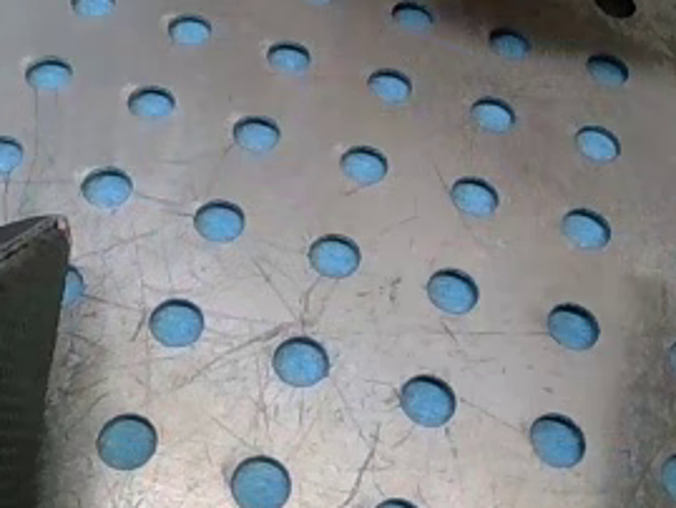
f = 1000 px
### Please tell me the depth of the surface at (664, 353) as seen from the camera. No need to be exact. Tell me briefly.
Maybe 12 cm.

### Judging from the image, how far is the surface at (513, 305) from the surface at (109, 275)? No need to be exact. Tell me briefly.
Just about 5 cm.

### Distance between the surface at (300, 328) and the surface at (295, 91) please
No need to be exact. Tell me briefly.
Roughly 4 cm in a straight line.

### does the surface at (513, 305) sit further than 25 cm away from the lens
No

### How far does the camera sit from the surface at (295, 91)? No need to be exact. Tell me briefly.
That's 13 cm.

### Depth reading at the surface at (544, 197)? No need to be exact. Tell me briefly.
I'd estimate 13 cm.

